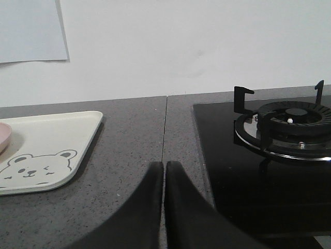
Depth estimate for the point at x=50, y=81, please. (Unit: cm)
67.7 centimetres, roughly.

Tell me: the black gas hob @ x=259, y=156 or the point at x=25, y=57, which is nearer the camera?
The black gas hob @ x=259, y=156 sits closer.

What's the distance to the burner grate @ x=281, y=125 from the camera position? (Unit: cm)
Roughly 36.7 centimetres.

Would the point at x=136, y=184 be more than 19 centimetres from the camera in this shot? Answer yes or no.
Yes.

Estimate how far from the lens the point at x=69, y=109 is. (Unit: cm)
The depth is 63.8 centimetres.

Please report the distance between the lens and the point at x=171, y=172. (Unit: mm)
Close to 101 millimetres.

